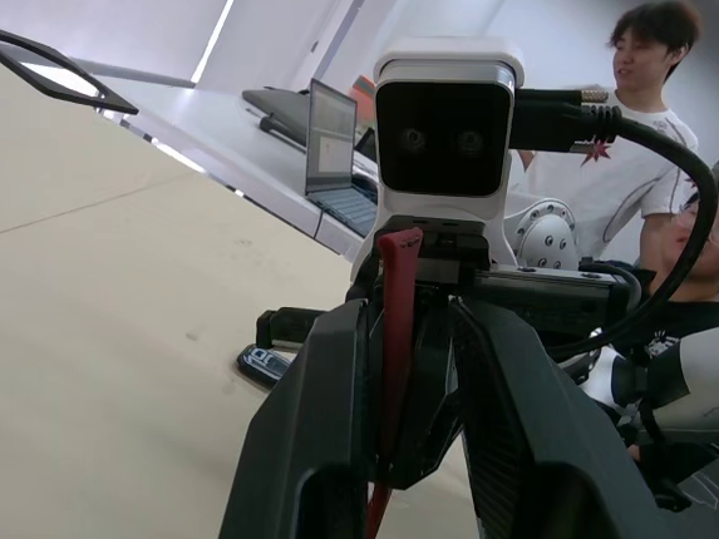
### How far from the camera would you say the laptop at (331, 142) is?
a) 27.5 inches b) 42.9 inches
b

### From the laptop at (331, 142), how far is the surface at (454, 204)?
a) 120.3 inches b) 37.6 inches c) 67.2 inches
b

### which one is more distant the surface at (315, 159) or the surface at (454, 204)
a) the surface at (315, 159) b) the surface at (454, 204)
a

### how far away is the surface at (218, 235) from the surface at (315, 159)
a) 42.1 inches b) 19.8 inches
b

